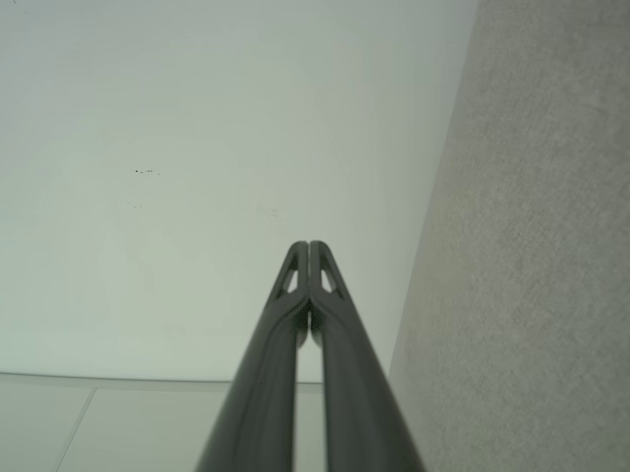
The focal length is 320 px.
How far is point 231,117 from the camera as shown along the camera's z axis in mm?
551

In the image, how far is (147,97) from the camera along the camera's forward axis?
53.6cm

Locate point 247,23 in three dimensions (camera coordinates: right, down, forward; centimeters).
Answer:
(-10.2, -32.1, 47.1)

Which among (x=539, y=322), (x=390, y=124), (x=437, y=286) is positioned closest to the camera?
(x=539, y=322)

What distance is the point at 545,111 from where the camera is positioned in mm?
192

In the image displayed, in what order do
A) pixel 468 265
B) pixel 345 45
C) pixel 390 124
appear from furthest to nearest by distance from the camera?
1. pixel 390 124
2. pixel 345 45
3. pixel 468 265

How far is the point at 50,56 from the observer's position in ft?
1.639

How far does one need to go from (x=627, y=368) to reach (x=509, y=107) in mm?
175

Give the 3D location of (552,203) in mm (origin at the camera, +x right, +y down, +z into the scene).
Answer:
(138, -19, 187)

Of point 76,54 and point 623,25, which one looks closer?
point 623,25

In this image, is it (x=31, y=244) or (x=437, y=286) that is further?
(x=31, y=244)

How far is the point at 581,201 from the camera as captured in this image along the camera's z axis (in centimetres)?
16.7

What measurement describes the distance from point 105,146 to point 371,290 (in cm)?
63.5

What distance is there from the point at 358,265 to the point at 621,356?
583 millimetres

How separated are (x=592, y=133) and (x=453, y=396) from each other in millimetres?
262

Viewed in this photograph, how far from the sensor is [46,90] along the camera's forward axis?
0.531 m

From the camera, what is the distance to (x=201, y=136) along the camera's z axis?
22.53 inches

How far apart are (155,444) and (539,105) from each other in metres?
0.972

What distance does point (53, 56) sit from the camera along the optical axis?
1.643ft

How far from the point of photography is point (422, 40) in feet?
1.557

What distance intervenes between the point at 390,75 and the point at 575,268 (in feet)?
1.404

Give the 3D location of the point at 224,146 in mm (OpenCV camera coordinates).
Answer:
(-167, -165, 582)

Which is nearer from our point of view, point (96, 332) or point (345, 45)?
point (345, 45)
